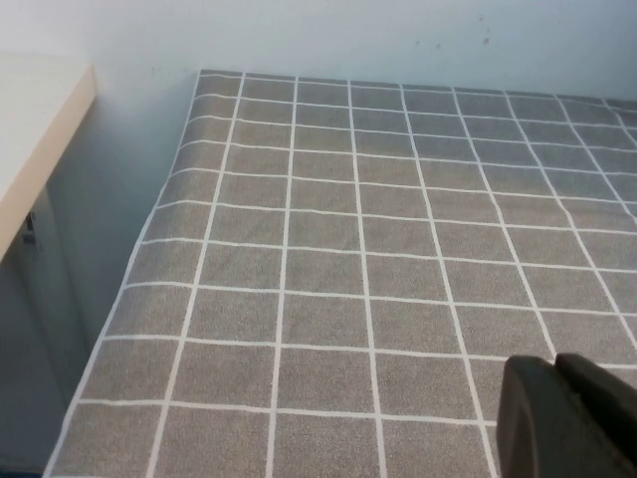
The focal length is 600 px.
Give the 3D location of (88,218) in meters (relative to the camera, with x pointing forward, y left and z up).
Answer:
(0.690, 0.259, 0.033)

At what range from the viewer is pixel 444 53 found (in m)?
0.57

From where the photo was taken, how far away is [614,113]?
0.57m

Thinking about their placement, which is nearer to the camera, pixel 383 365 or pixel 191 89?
pixel 383 365

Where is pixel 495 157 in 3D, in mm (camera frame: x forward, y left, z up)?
(491, -147, 73)

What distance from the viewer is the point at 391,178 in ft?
1.49

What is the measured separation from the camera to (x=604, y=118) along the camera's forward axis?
1.856 ft

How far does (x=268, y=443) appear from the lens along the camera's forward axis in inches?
10.59

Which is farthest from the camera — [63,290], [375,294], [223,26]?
[63,290]

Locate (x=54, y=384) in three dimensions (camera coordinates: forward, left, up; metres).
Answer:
(0.783, 0.336, -0.178)

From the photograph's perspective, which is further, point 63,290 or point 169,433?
point 63,290

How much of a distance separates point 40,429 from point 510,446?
879mm

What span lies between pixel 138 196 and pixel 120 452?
0.45 meters

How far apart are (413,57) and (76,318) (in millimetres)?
509

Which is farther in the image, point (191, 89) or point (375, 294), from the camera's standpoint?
point (191, 89)

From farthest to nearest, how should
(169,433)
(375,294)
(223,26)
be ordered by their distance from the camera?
1. (223,26)
2. (375,294)
3. (169,433)

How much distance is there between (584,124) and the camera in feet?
1.81

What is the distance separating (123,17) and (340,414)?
0.43 meters

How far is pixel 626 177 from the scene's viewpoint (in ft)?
1.58

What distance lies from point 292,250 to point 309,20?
273mm

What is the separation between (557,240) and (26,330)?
598mm

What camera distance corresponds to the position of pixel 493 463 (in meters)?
0.27

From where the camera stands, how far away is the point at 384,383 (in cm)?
30.1
